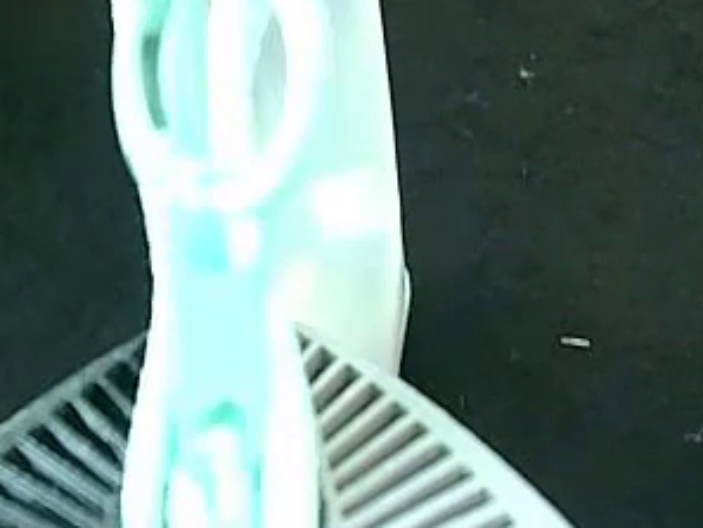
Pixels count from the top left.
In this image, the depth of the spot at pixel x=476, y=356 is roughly 31.5 cm.
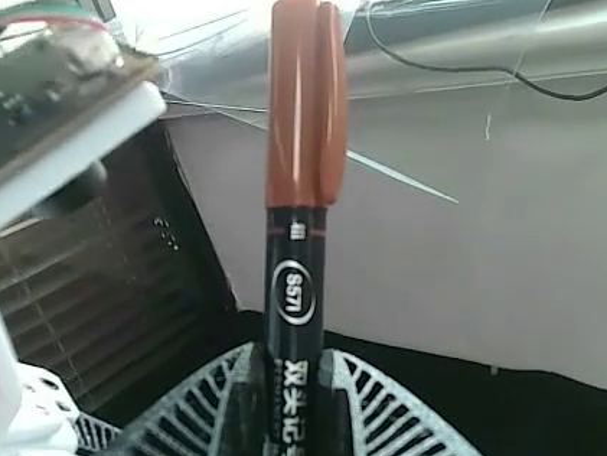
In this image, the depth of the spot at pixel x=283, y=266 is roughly 13.3 cm.
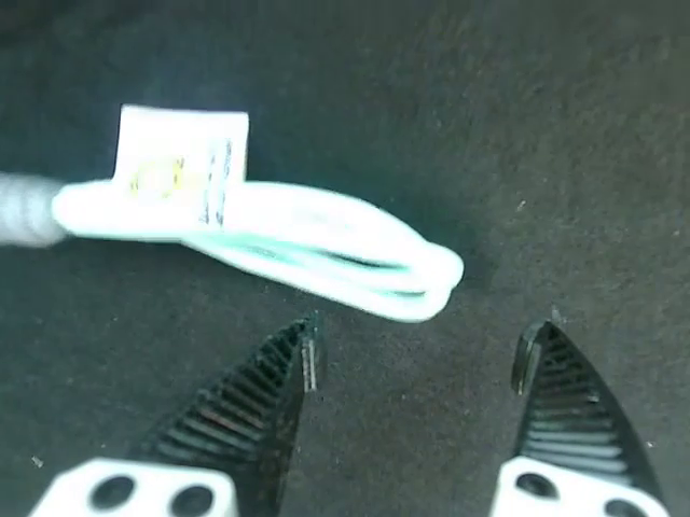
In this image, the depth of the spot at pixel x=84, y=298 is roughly 19.0 cm.
